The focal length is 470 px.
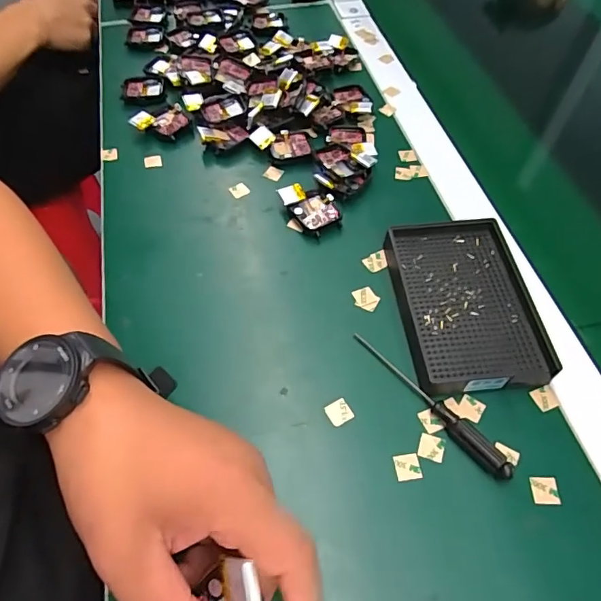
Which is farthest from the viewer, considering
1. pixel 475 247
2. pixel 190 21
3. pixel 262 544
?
pixel 190 21

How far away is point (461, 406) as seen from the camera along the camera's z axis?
1.044 ft

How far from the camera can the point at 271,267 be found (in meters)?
0.385

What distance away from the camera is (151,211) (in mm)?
416

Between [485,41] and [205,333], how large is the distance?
1.739 metres

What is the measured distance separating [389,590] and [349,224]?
27.3 centimetres

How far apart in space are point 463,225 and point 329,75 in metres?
0.251

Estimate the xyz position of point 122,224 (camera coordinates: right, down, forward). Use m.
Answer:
(-0.153, -0.066, 0.404)

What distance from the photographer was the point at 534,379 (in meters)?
0.318

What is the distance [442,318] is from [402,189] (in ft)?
0.502

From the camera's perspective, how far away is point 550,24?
1510 millimetres

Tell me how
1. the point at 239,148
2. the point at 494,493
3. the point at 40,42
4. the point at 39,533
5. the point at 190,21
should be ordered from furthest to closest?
the point at 40,42, the point at 190,21, the point at 239,148, the point at 494,493, the point at 39,533

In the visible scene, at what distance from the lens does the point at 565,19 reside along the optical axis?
4.867 feet

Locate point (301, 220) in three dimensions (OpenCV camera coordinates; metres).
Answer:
(0.001, -0.069, 0.404)

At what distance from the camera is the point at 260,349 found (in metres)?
0.343

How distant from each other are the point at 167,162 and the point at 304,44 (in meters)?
0.231

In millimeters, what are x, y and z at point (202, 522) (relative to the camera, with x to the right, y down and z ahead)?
(-41, 92, 196)

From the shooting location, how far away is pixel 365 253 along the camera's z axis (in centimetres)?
39.1

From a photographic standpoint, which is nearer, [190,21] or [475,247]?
[475,247]

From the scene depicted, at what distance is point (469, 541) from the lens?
272mm

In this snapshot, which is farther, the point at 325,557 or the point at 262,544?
the point at 325,557

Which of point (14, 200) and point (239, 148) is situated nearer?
point (14, 200)

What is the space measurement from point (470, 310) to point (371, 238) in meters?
0.104
